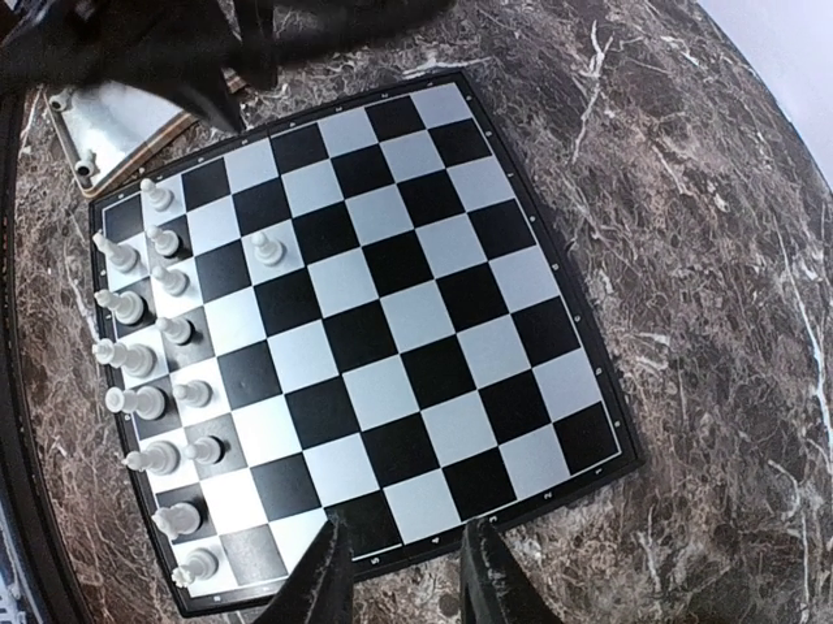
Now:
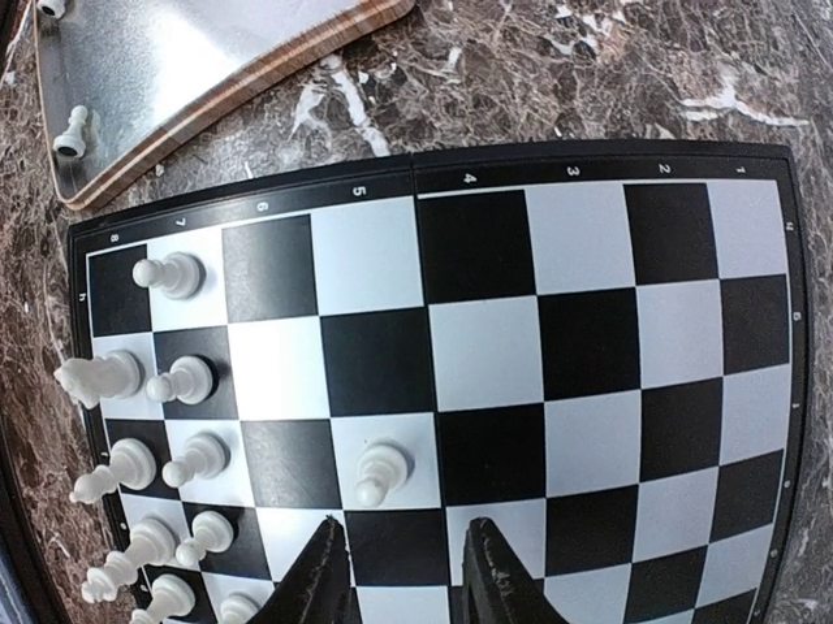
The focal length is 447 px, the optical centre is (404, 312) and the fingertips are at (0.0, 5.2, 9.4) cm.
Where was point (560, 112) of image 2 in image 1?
[337, 96]
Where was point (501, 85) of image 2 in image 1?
[307, 93]
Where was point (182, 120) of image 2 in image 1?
[156, 137]
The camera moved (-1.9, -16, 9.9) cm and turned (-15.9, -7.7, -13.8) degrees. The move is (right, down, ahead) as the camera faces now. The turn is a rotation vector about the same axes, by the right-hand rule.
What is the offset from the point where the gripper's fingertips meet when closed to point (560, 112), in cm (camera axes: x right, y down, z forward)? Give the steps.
In image 1: (337, 96)
Lens distortion: too large to triangulate
Estimated depth ~ 13.9 cm
Right of the camera ~ 5.4 cm
Down from the camera ~ -7.0 cm
From the fingertips = (right, down, depth) - fingertips = (5.4, -7.0, 13.9) - (0.0, 5.2, 9.4) = (5.4, -12.2, 4.5) cm
Is that point where the fingertips would close? no
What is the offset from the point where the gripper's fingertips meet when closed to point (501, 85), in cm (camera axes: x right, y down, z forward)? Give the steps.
In image 1: (307, 93)
Lens distortion: too large to triangulate
Estimated depth ~ 14.0 cm
Right of the camera ~ 3.4 cm
Down from the camera ~ -8.0 cm
From the fingertips = (right, down, depth) - fingertips = (3.4, -8.0, 14.0) - (0.0, 5.2, 9.4) = (3.4, -13.2, 4.6) cm
Is that point where the fingertips would close? no
